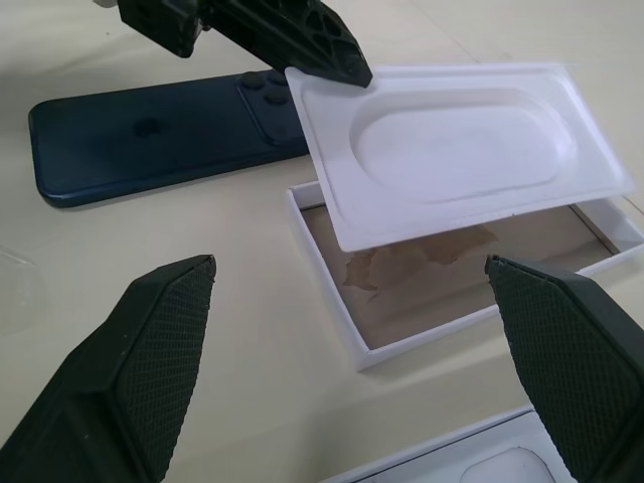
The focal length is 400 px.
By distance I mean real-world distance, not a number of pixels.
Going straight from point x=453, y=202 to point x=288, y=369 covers 95 mm.
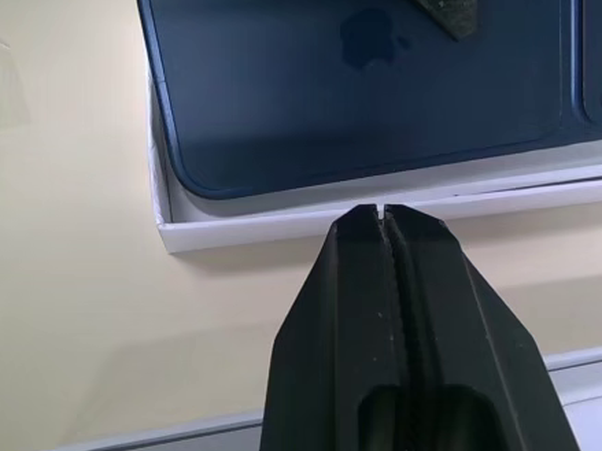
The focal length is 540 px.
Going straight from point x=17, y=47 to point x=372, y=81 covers 123 mm.
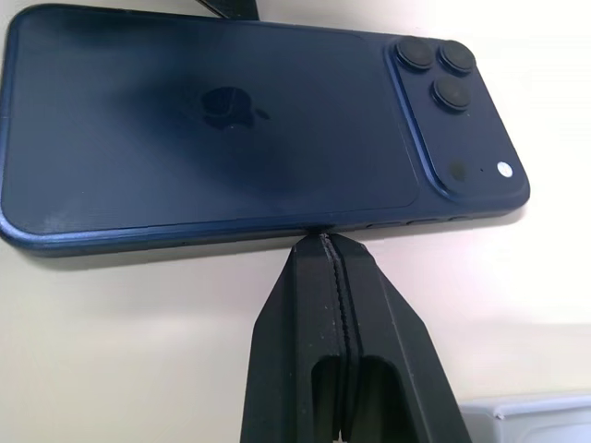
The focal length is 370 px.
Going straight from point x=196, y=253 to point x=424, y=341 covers 57 mm.
